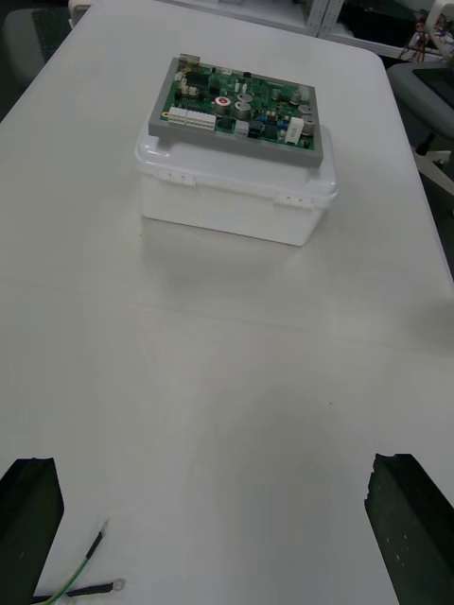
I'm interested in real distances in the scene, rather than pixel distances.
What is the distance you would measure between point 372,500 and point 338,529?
0.977 feet

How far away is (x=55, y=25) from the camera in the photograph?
1407 mm

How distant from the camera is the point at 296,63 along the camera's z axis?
35.34 inches

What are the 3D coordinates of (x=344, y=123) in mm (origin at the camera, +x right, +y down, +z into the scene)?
(255, -377, 778)

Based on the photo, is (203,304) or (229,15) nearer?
(203,304)

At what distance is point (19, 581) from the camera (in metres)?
0.08

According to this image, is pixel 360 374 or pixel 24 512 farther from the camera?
pixel 360 374

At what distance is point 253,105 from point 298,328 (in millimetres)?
279

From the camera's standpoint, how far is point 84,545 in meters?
0.31

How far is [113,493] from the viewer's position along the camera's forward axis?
33.2cm

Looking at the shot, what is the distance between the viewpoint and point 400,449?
0.40 metres

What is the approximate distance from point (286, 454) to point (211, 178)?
1.036ft

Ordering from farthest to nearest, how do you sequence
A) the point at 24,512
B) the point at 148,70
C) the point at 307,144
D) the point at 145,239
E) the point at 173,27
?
the point at 173,27, the point at 148,70, the point at 145,239, the point at 307,144, the point at 24,512

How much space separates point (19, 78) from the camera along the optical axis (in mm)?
1233

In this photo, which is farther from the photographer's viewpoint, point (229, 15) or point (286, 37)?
point (229, 15)

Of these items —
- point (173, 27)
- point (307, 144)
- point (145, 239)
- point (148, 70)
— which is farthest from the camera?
point (173, 27)

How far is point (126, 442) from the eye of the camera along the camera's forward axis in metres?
0.36

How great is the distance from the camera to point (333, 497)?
0.36 meters

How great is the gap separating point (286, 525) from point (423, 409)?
212 mm

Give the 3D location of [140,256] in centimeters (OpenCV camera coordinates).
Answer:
(-10.9, -5.9, 48.7)

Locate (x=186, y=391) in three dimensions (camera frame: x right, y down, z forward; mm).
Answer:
(-40, 97, 397)

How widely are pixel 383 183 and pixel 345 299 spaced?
0.30m

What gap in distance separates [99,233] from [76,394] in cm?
22.5
